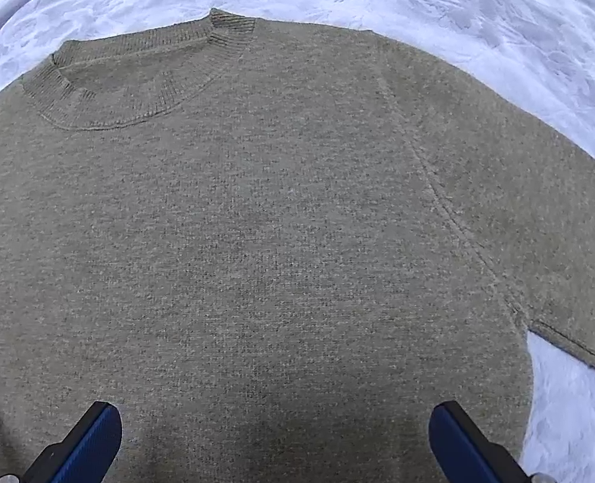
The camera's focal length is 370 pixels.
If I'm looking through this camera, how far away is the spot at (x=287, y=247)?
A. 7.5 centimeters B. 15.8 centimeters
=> B
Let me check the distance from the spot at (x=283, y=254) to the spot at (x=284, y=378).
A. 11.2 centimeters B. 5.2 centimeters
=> B
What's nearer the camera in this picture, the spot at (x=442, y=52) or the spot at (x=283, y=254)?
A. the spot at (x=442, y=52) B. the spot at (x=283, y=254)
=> B
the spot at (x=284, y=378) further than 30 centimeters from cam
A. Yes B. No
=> B
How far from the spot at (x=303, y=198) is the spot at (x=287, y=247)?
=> 2.5 centimeters
